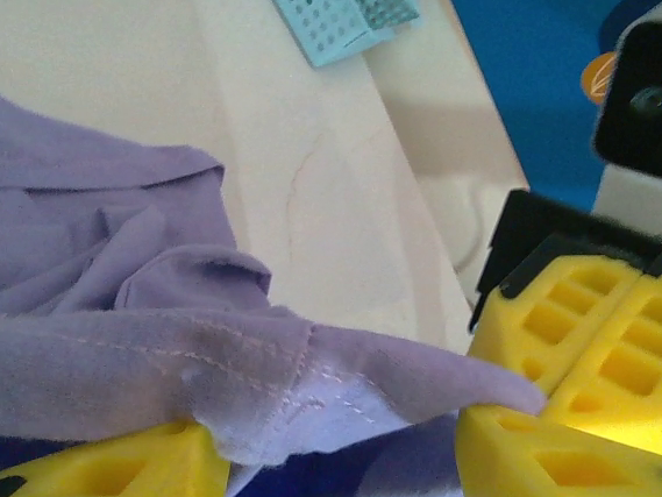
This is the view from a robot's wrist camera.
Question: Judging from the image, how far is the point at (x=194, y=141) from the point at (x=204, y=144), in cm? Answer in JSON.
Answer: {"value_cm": 0.9}

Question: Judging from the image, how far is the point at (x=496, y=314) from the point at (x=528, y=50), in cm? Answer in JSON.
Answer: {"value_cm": 58.6}

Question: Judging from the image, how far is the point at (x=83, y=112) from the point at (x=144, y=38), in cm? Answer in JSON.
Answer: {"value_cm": 9.5}

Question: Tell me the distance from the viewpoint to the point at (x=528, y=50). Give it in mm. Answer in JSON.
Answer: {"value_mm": 587}

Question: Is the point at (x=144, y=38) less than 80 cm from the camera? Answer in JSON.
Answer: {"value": true}

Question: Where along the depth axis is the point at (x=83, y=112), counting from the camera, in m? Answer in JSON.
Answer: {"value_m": 0.291}

